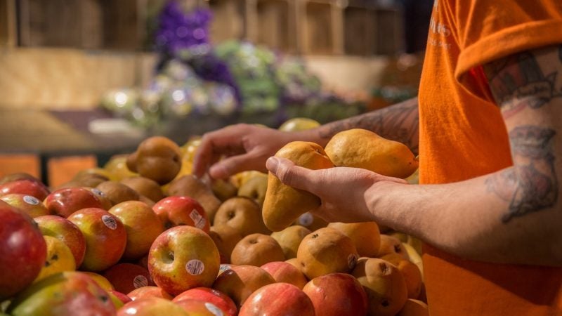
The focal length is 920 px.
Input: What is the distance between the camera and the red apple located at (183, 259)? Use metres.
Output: 0.980
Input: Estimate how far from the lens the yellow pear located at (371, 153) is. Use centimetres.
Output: 101.9
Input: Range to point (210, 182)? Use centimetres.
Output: 132.0
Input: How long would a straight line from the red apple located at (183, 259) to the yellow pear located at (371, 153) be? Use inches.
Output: 9.3
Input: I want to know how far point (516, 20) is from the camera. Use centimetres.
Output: 80.2
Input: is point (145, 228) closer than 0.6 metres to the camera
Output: No.
